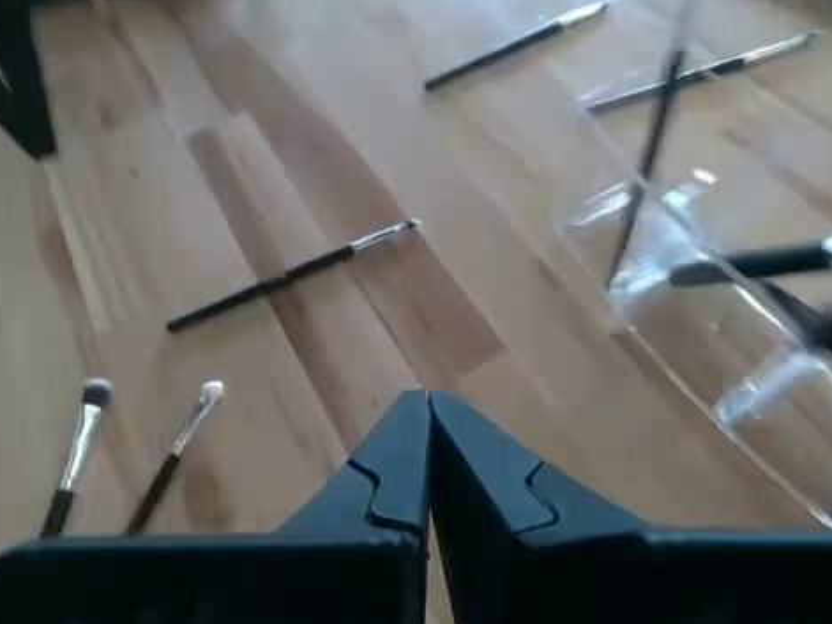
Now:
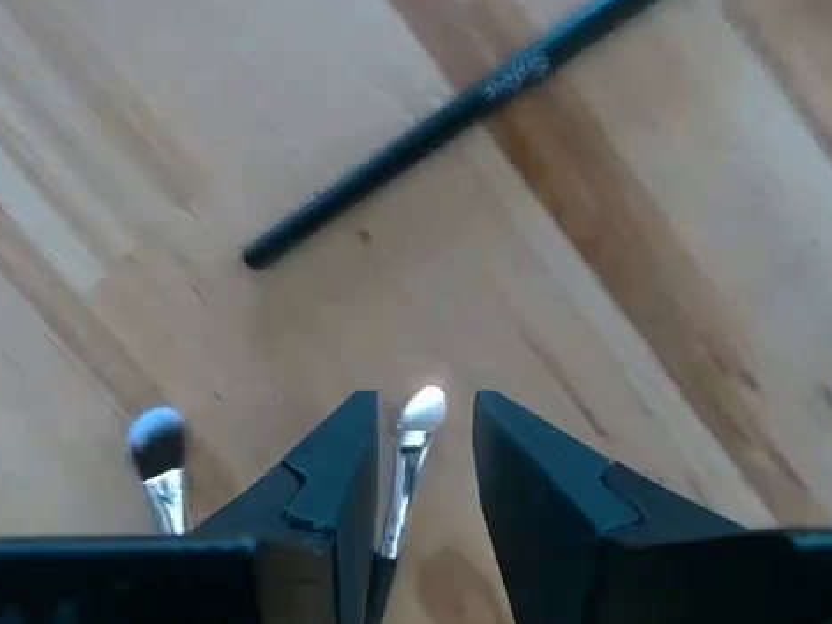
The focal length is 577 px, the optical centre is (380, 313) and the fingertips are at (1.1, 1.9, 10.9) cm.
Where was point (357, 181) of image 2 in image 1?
[217, 305]
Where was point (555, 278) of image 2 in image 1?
[284, 357]
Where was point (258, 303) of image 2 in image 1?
[166, 346]
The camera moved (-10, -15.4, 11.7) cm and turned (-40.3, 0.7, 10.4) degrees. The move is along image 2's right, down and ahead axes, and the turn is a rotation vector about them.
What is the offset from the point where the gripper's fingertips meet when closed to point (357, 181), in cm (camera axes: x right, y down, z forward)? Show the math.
In image 1: (217, 305)
Lens distortion: small
Corrected for the turn = (217, 305) rotated by (40.3, -0.7, -10.4) degrees = (115, -141)
Parallax in y = -141 - 181 = -322 px
Pixels from centre = -141 - 313 = -454 px
Depth = (focal length * move down - pixels from centre * move ahead) / parallax = (577 * (-15.4) - (-454) * 11.7) / (-322) = (-8885.8 - (-5311.8)) / (-322) = -3574 / (-322) = 11.1 cm
Right of the camera = (x - centre x) * depth / focal length = (357 - 380) * 11.1 / 577 = -0.4 cm
Down from the camera = (y - centre y) * depth / focal length = (181 - 313) * 11.1 / 577 = -2.5 cm
From the fingertips = (right, down, depth) - fingertips = (-0.4, -2.5, 11.1) - (1.1, 1.9, 10.9) = (-1.5, -4.4, 0.2) cm
Is that point where the fingertips would close? no
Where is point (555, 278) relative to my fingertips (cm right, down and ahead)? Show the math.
In image 1: (284, 357)
Lens distortion: small
Corrected for the turn = (284, 357) rotated by (40.3, -0.7, -10.4) degrees = (223, -78)
Parallax in y = -78 - 278 = -356 px
Pixels from centre = -78 - 313 = -391 px
Depth = (focal length * move down - pixels from centre * move ahead) / parallax = (577 * (-15.4) - (-391) * 11.7) / (-356) = (-8885.8 - (-4574.7)) / (-356) = -4311.1 / (-356) = 12.1 cm
Right of the camera = (x - centre x) * depth / focal length = (555 - 380) * 12.1 / 577 = 3.7 cm
Down from the camera = (y - centre y) * depth / focal length = (278 - 313) * 12.1 / 577 = -0.7 cm
From the fingertips = (right, down, depth) - fingertips = (3.7, -0.7, 12.1) - (1.1, 1.9, 10.9) = (2.6, -2.6, 1.2) cm
Is that point where the fingertips would close? no
